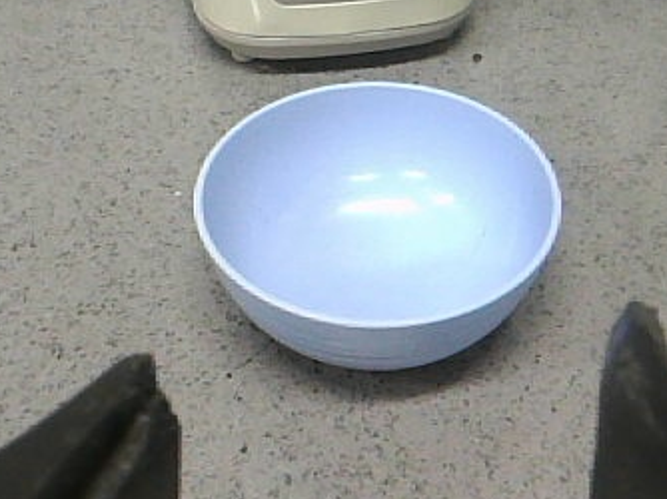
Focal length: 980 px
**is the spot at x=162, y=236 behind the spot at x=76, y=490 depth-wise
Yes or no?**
yes

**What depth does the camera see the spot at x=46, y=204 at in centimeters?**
43.5 centimetres

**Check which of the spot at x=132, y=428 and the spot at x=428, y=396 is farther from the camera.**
the spot at x=428, y=396

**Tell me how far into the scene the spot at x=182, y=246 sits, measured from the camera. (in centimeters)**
41.6 centimetres

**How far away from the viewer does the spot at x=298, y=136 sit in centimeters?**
40.1 centimetres

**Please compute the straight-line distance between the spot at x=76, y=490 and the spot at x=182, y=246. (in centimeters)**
32.9 centimetres

